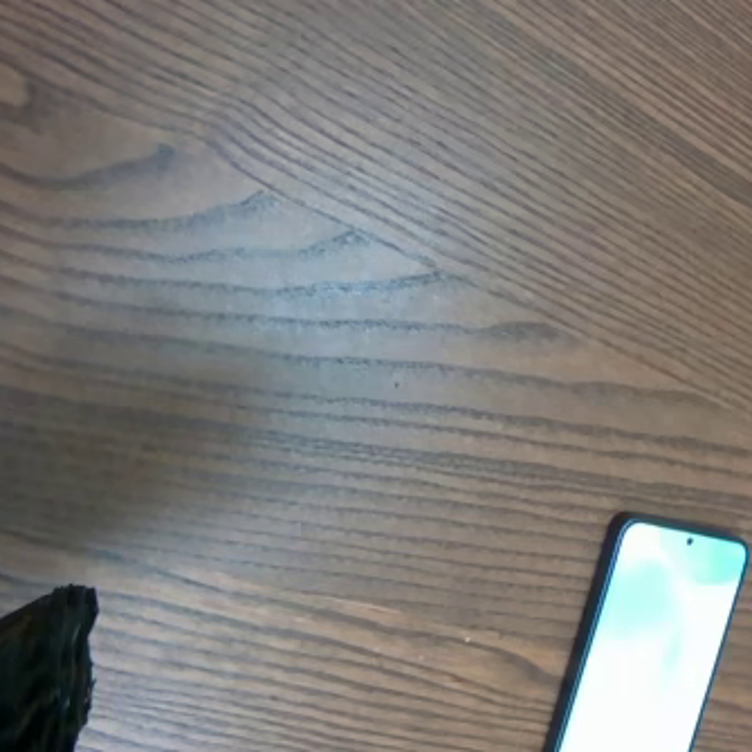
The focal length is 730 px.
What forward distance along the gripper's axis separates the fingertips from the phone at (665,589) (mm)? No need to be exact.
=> 167 mm
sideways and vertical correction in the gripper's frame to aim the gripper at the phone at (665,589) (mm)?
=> right: 93 mm / down: 142 mm
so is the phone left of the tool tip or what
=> nope
